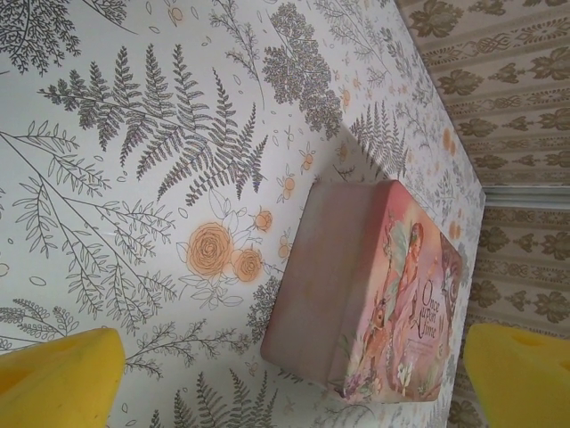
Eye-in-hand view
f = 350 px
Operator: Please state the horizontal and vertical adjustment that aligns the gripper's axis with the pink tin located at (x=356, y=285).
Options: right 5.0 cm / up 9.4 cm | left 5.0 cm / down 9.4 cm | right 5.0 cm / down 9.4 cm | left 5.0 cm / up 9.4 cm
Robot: right 5.0 cm / down 9.4 cm
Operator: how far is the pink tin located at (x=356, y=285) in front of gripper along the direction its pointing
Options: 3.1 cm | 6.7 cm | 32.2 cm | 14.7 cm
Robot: 14.7 cm
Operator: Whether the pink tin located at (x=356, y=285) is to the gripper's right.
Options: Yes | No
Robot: Yes
